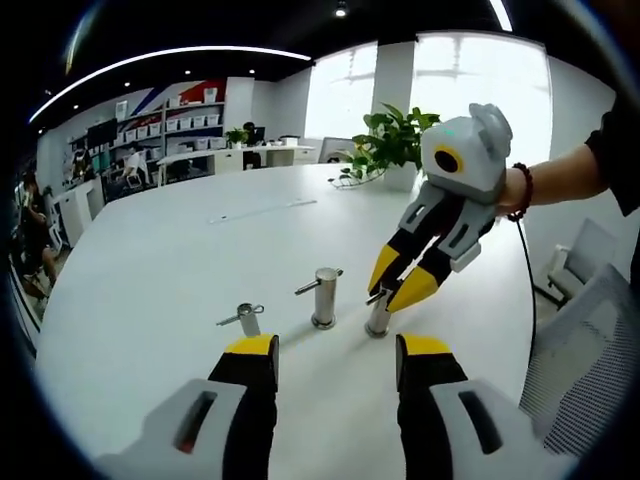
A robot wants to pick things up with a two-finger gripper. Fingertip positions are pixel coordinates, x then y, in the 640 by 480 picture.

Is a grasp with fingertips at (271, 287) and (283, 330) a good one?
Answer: No

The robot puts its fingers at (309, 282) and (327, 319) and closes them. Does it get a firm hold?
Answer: Yes

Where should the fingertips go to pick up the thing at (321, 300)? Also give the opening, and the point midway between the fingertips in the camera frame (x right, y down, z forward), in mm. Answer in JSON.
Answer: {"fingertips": [[294, 290], [352, 311]], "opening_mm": 61, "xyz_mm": [-10, 55, 196]}

